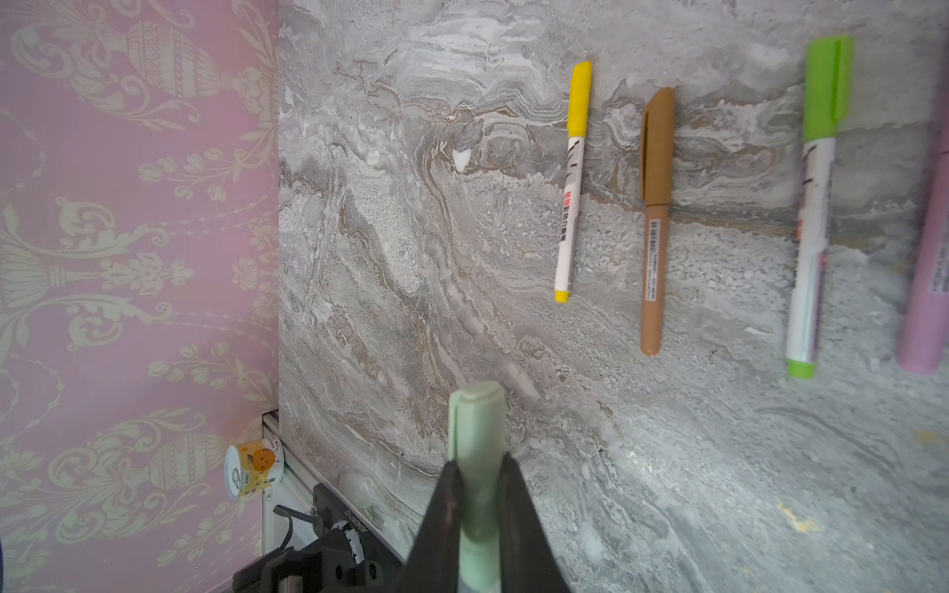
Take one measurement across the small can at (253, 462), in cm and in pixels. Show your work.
Physical size ≈ 7.4 cm
Edges: (249, 442), (260, 490)
Apparent size = √((260 − 249)² + (490 − 442)²) = 49 px
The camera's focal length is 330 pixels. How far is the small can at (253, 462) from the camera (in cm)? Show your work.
Depth = focal length × physical size ÷ apparent size = 330 × 7.4 ÷ 49 = 49.8 cm
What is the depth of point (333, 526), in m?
0.434
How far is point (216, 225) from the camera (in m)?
0.521
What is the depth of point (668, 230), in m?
0.189
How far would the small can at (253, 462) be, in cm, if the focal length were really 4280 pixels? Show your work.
Depth = focal length × physical size ÷ apparent size = 4280 × 7.4 ÷ 49 = 646.4 cm
